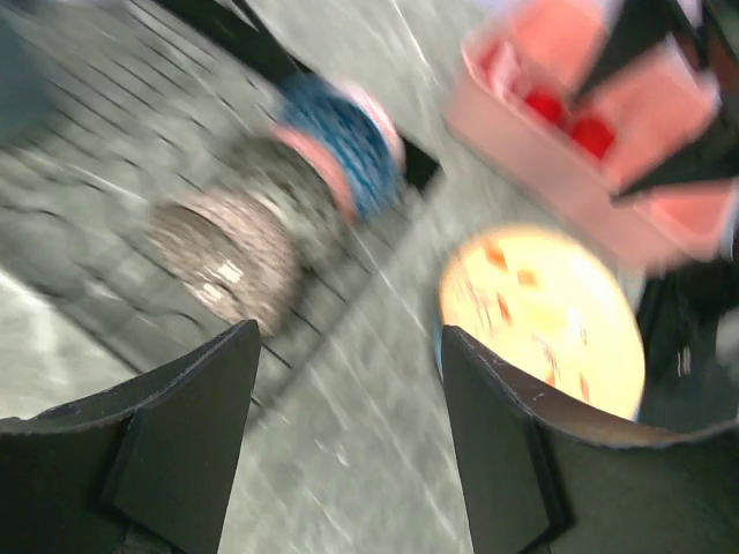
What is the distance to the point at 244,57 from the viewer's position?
1.438 feet

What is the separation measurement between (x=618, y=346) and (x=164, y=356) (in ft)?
1.301

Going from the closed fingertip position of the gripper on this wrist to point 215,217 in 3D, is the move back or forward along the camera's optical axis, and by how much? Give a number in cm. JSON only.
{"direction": "forward", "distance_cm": 11.4}

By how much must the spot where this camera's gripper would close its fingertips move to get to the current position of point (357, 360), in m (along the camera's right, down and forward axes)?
(-0.003, 0.050, 0.229)

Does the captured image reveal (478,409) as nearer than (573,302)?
Yes

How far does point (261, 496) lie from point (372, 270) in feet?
0.673

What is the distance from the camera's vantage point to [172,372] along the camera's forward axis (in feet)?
0.323

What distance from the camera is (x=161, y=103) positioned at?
42.4cm

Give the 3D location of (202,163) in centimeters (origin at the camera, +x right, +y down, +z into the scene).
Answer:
(-15.2, -10.7, 41.4)

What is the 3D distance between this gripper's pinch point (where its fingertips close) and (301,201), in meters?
0.189

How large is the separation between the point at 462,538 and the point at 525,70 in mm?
463

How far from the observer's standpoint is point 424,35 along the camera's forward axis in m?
0.567

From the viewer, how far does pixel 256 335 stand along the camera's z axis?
0.149 meters

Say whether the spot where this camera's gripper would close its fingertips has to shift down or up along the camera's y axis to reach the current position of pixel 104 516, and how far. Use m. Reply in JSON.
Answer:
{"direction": "down", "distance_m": 0.017}

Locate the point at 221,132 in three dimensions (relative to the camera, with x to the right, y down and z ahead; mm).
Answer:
(-141, -142, 432)

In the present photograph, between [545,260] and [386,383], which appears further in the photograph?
[545,260]

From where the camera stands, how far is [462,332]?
0.439 feet

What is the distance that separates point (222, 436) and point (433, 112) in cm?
47.8

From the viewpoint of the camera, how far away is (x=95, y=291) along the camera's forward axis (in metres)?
0.348

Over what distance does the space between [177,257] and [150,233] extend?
0.092ft

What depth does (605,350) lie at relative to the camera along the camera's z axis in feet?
1.375

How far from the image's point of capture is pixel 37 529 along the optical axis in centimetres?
5.6

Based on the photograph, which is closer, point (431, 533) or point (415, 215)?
point (431, 533)

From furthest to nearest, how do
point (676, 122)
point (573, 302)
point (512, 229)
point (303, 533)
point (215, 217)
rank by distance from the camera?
point (676, 122) > point (512, 229) > point (573, 302) > point (303, 533) > point (215, 217)

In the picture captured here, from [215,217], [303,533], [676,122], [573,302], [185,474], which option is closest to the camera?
[185,474]

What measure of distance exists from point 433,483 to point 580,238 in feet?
1.010

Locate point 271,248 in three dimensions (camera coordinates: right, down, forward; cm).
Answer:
(-6.0, -1.9, 28.2)
